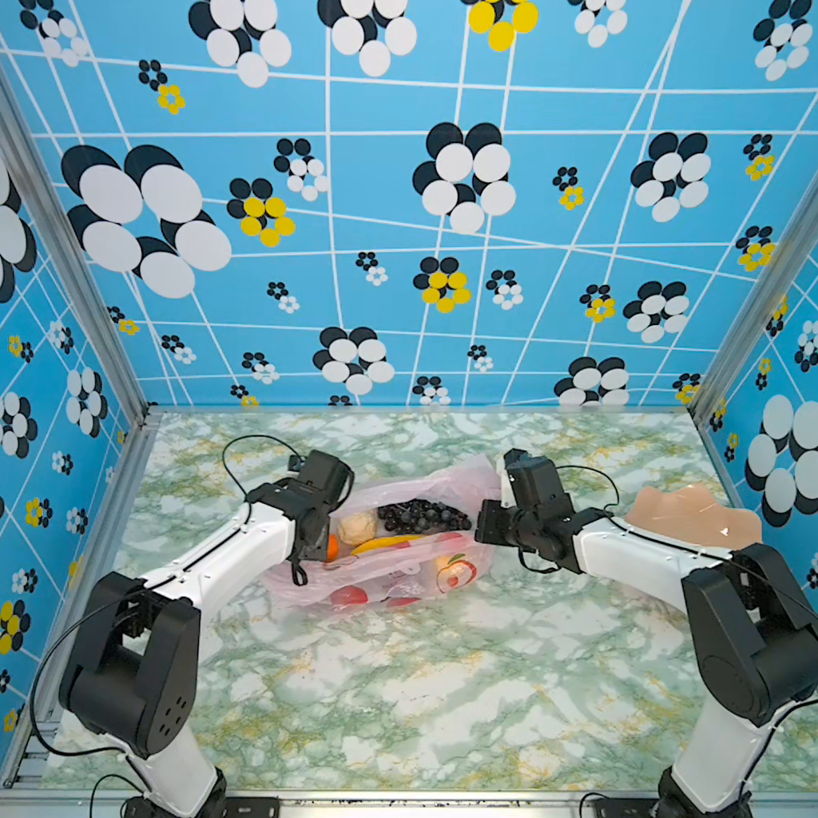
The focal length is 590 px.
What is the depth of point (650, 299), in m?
1.075
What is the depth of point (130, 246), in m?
0.981
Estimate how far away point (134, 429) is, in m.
1.250
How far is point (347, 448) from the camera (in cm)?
116.3
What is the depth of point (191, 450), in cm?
116.0
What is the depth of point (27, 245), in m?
0.894
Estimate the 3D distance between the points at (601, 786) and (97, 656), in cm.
67.2
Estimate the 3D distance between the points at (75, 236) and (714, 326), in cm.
114.8
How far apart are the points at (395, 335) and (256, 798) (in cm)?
80.0
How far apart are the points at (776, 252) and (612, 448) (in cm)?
42.4
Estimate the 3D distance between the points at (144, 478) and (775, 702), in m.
1.019
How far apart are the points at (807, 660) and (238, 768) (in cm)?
67.9
